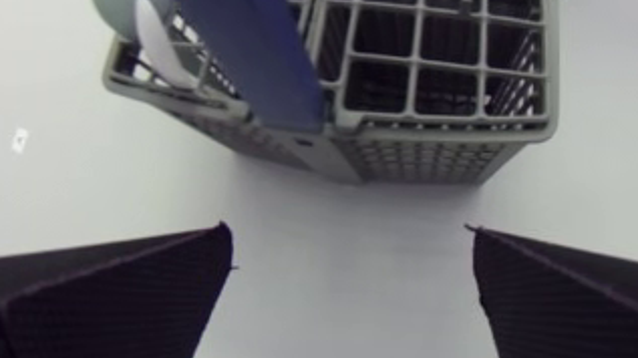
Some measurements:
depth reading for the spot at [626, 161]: 21.5 centimetres.
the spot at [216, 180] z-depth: 26.1 centimetres.
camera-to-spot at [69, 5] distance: 31.3 centimetres.
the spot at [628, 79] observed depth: 22.0 centimetres.
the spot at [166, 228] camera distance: 26.3 centimetres.
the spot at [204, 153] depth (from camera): 26.5 centimetres.
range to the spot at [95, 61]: 29.6 centimetres.
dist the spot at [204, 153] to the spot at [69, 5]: 19.0 centimetres.
